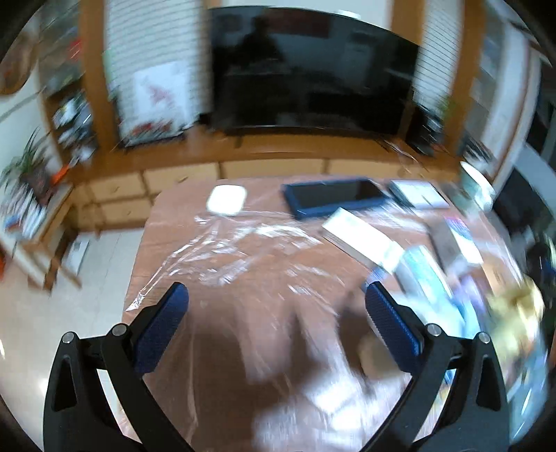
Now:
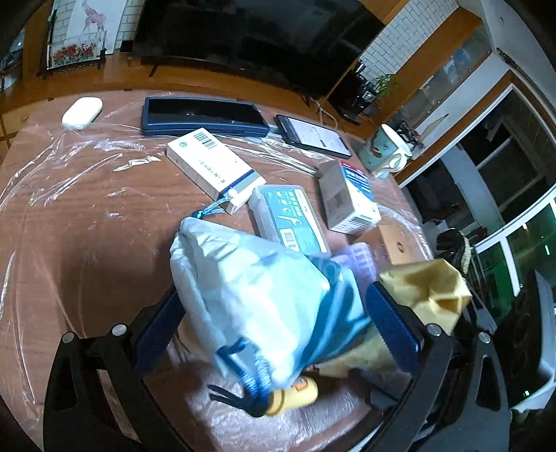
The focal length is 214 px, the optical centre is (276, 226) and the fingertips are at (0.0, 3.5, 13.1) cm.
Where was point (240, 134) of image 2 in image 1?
[368, 208]
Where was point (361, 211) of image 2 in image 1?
[470, 260]
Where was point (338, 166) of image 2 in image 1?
[445, 222]
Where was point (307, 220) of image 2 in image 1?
[435, 274]
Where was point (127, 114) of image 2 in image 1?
[271, 201]
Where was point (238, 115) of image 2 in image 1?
[361, 190]
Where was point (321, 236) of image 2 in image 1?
[446, 283]
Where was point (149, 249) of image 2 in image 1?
[333, 314]
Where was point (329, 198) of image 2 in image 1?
[443, 250]
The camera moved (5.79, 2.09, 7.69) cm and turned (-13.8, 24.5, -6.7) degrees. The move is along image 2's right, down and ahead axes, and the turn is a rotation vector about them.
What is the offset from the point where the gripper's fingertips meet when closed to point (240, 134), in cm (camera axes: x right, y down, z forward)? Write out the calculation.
Match in image 1: (368, 208)
Lens distortion: too large to triangulate
Depth by eye ≈ 24.3 cm
Right of the camera ≈ -4.5 cm
Down from the camera ≈ -11.4 cm
Offset = (right, down, depth) - fingertips = (-4.5, -11.4, 24.3) - (0.0, 3.5, 13.1) = (-4.5, -14.9, 11.2) cm
Between the fingers? no
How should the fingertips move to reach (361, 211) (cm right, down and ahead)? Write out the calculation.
Match in image 1: (470, 260)
Lens distortion: too large to triangulate
Depth by eye ≈ 21.1 cm
Right of the camera ≈ 9.0 cm
Down from the camera ≈ -1.6 cm
Offset = (right, down, depth) - fingertips = (9.0, -1.6, 21.1) - (0.0, 3.5, 13.1) = (9.0, -5.1, 8.0) cm
Between the fingers? no
